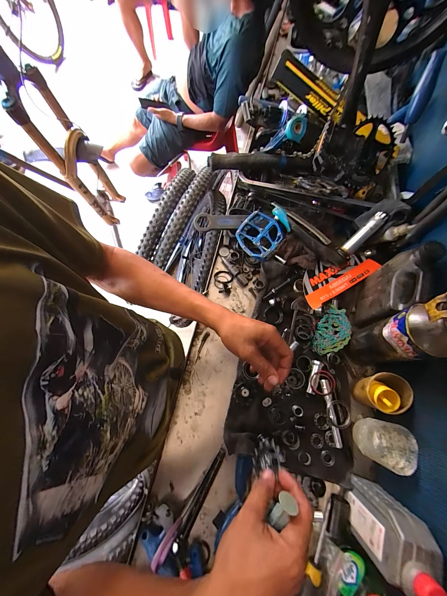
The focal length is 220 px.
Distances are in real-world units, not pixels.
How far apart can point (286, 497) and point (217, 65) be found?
4.677 feet

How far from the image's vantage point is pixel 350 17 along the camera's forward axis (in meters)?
0.304

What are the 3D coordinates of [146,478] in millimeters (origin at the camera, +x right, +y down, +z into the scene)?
(-337, 788, 979)

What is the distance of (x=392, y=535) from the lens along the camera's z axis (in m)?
0.310

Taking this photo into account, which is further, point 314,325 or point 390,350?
point 314,325

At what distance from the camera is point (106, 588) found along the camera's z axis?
0.246 meters

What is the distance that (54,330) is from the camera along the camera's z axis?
0.206 metres

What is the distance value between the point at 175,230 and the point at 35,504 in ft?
2.567

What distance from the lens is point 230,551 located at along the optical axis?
22.5cm

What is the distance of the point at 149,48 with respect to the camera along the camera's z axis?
1.950 metres

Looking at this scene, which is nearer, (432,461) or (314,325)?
(432,461)

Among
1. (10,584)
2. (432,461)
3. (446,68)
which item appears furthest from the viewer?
(446,68)

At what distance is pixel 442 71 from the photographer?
1.739ft

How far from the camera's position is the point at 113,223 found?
1.158 meters

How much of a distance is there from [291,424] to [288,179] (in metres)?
0.564

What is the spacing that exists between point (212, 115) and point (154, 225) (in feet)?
2.383

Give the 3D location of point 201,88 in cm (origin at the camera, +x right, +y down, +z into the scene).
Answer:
(-10.9, -105.4, 112.9)

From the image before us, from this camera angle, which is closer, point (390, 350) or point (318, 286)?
point (390, 350)

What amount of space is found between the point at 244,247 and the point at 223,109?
0.959m

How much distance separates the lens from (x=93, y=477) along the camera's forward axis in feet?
0.780

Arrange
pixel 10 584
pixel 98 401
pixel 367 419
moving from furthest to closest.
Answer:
pixel 367 419, pixel 98 401, pixel 10 584

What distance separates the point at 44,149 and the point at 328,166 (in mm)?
913

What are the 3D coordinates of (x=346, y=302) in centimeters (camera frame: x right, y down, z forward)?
(29.4, 1.2, 53.9)
